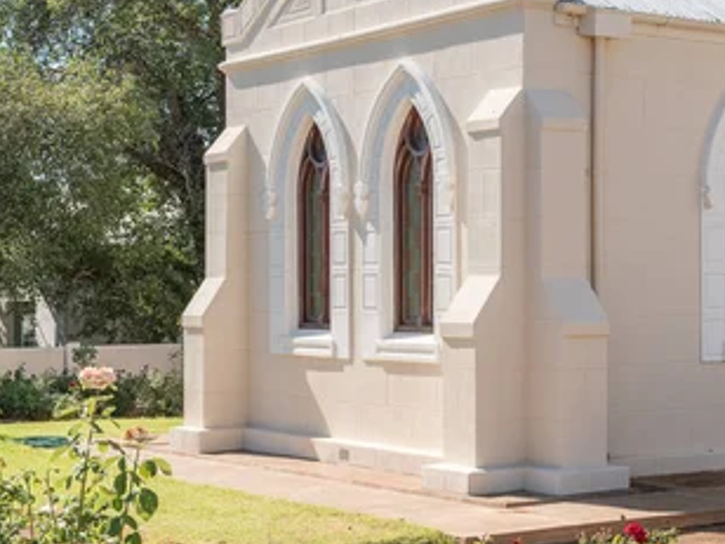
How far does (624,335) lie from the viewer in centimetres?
1518

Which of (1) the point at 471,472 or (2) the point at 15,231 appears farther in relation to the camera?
(2) the point at 15,231

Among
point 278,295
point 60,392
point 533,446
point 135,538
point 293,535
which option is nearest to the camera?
point 135,538

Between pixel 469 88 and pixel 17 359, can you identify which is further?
pixel 17 359

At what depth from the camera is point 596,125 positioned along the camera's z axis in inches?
585

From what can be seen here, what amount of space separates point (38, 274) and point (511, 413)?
16.3m

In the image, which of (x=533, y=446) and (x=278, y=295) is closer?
(x=533, y=446)

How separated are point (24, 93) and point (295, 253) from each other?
12.1 metres

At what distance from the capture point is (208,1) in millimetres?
33704

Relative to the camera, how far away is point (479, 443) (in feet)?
47.5

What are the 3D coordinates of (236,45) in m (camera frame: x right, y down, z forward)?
(-1.49, -2.67, 19.42)

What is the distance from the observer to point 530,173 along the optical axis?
14590 millimetres

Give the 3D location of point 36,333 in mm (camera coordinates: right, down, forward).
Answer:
(-7876, 1466, 40521)

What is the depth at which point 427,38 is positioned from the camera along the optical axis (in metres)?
16.0

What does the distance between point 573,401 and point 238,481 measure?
3630mm

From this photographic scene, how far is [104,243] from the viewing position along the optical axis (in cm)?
3076

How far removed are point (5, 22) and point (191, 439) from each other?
18.5 metres

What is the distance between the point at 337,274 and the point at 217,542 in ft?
18.6

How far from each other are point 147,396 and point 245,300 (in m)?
7.71

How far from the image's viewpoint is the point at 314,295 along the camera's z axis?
59.9 ft

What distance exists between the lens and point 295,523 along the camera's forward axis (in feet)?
42.8

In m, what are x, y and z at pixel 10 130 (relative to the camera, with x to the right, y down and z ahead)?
(-6.04, -2.44, 28.65)

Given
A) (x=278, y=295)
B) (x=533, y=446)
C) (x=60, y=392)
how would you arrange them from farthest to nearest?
(x=60, y=392), (x=278, y=295), (x=533, y=446)
